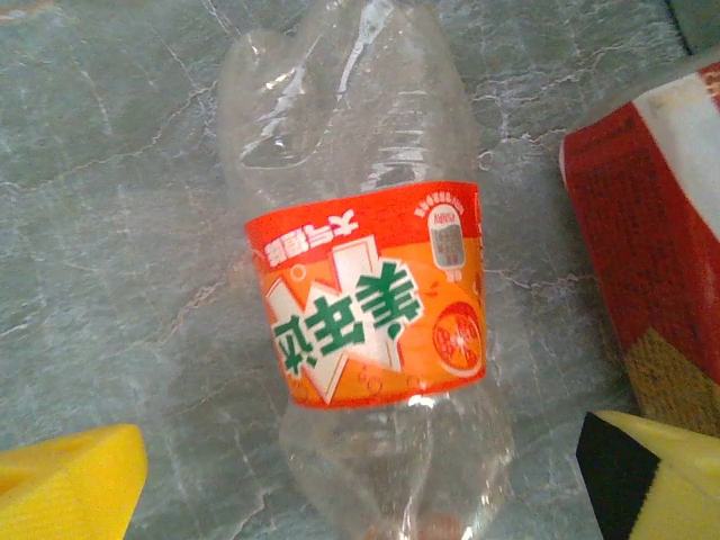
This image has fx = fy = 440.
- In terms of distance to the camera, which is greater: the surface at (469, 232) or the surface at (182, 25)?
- The surface at (182, 25)
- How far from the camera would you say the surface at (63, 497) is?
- 7 centimetres
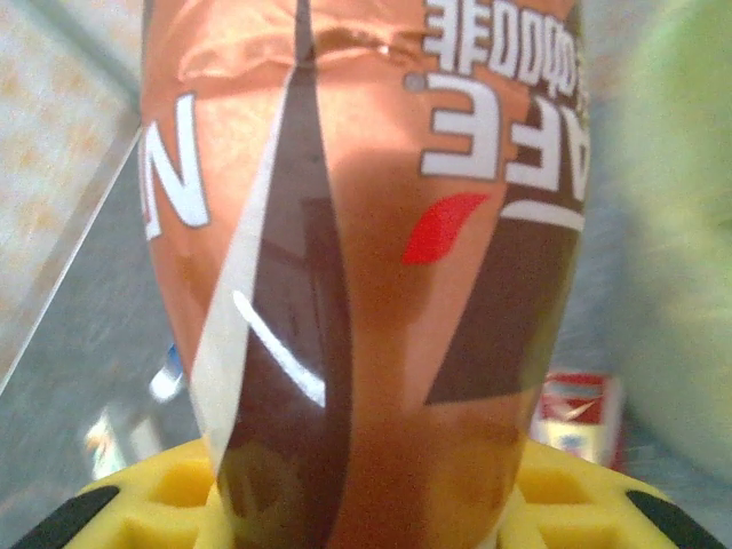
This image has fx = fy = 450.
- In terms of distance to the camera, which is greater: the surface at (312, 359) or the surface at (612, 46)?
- The surface at (612, 46)
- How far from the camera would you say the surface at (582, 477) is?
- 7 centimetres
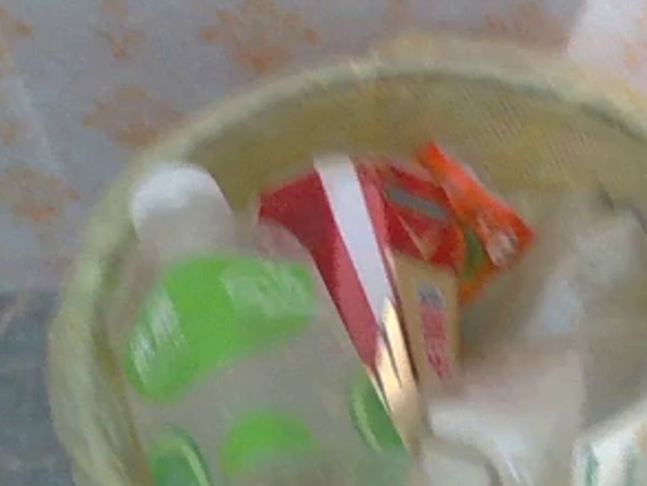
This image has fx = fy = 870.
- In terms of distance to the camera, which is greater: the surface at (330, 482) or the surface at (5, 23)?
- The surface at (5, 23)
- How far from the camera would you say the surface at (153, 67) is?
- 49 centimetres
